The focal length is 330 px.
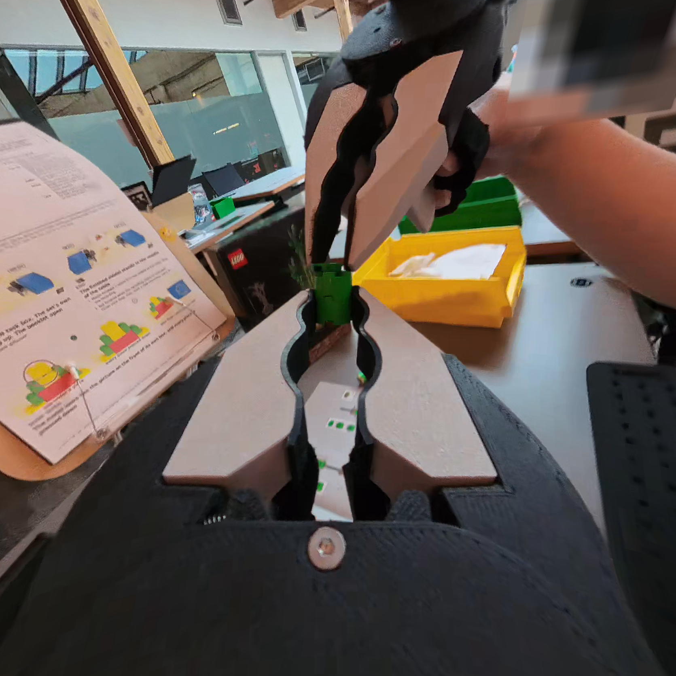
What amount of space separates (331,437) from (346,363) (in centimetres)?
16.2

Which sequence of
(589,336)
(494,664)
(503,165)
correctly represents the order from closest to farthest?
(494,664) < (503,165) < (589,336)

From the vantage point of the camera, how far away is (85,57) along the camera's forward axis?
10.883 ft

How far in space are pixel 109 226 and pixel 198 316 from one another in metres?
0.171

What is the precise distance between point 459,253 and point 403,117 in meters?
0.582

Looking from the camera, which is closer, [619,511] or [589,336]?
[619,511]

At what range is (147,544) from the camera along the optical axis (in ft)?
0.184

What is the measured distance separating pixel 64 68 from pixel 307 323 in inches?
201.94

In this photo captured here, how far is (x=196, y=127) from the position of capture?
4469 millimetres

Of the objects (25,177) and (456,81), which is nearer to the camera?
(456,81)

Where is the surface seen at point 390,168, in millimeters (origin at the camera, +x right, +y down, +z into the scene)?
(20, -65, 121)

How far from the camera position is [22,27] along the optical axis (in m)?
2.815

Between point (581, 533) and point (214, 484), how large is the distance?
0.066m

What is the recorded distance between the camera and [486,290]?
517 mm

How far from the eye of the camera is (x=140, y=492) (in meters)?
0.063

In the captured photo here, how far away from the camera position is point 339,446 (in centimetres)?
46.0

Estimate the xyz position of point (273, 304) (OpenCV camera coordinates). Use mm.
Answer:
(-109, -58, 544)

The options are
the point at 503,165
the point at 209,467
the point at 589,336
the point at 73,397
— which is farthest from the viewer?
the point at 589,336

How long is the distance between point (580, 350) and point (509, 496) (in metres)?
0.527

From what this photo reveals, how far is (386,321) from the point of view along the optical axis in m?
0.110

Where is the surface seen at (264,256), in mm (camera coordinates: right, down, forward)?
(-117, -131, 512)

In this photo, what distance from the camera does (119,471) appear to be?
0.067 m
